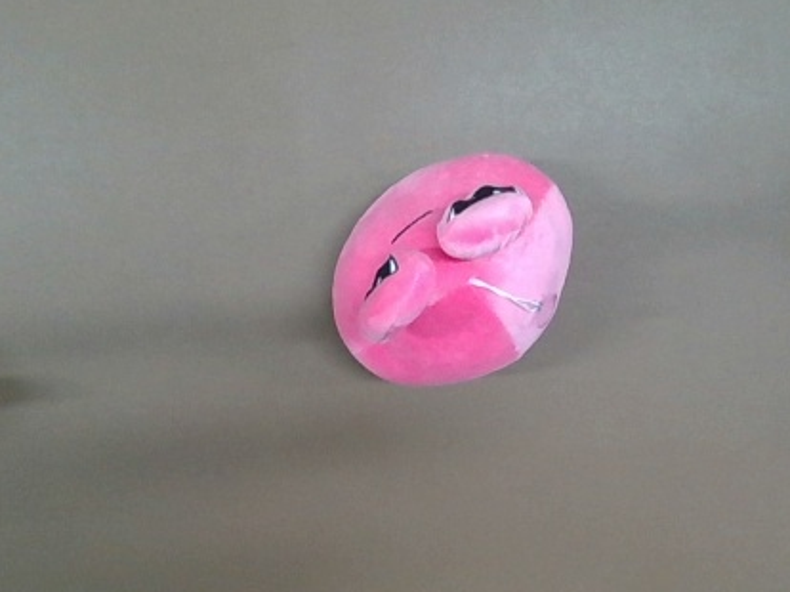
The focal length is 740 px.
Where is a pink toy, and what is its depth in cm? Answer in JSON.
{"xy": [453, 272], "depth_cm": 46.0}
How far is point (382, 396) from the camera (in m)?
0.637
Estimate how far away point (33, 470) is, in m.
0.658
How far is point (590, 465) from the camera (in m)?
0.647
